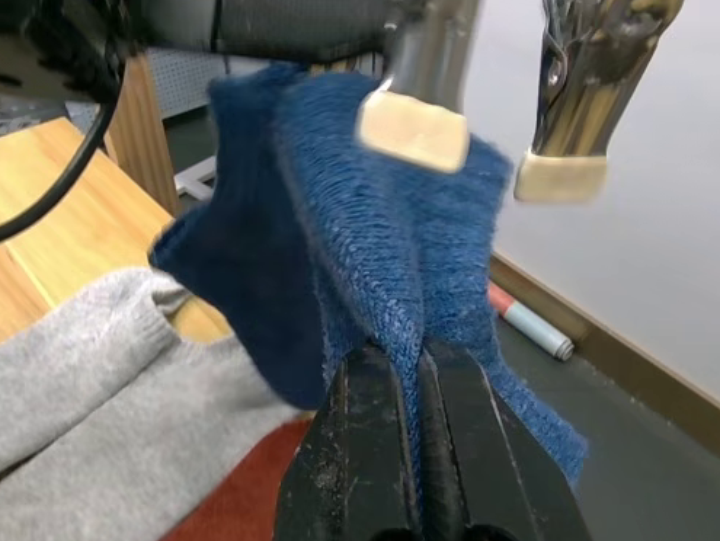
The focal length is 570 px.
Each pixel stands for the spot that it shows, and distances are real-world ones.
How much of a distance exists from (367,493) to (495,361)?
6.6 centimetres

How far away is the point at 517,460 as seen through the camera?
67mm

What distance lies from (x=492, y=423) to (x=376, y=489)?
0.019 metres

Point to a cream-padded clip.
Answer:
(416, 108)

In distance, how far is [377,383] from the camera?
78 millimetres

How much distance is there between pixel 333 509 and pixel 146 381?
0.283 m

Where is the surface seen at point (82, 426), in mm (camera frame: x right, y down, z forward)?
(-146, 82, 291)

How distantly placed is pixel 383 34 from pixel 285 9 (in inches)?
0.89

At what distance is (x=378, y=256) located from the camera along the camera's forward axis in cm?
10.1

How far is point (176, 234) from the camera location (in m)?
0.199

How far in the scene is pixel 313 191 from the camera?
11.6cm

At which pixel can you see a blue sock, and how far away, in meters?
(394, 224), 0.107 meters

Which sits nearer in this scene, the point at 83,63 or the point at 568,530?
the point at 568,530

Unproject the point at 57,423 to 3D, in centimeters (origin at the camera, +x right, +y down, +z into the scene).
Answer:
(-15.9, 8.1, 29.0)

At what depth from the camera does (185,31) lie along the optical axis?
13.1 centimetres

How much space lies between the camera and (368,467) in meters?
0.064

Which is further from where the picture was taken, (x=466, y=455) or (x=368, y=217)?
(x=368, y=217)

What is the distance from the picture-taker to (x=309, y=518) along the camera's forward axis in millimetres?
61

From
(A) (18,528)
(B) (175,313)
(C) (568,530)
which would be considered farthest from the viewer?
(B) (175,313)
